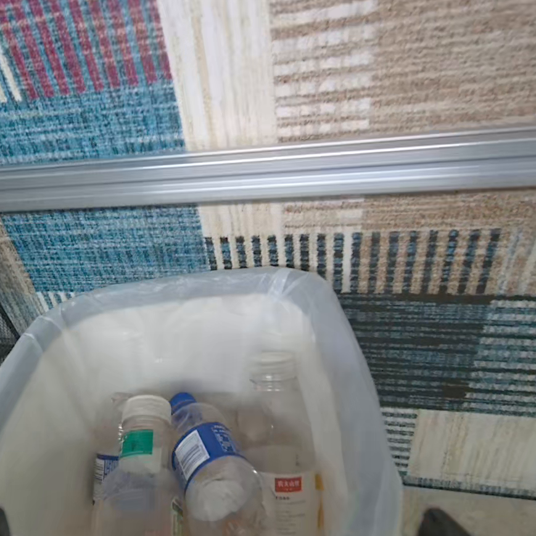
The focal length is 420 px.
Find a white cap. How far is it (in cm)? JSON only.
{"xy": [142, 404], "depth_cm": 36.2}
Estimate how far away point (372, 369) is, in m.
0.436
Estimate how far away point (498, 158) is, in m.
0.264
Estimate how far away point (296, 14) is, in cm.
26.8
